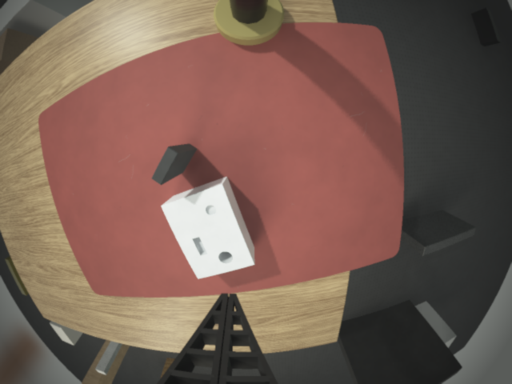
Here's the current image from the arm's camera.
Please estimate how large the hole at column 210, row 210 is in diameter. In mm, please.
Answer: 12 mm
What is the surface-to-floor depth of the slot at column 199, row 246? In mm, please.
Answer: 8 mm
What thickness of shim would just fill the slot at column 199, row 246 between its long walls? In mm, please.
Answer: 10 mm
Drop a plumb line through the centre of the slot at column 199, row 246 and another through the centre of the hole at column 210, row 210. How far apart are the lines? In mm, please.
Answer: 51 mm
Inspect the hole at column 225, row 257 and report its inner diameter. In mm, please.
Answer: 18 mm
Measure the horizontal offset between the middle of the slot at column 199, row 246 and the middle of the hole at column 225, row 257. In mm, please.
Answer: 34 mm
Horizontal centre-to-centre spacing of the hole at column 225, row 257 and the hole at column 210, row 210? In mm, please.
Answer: 64 mm
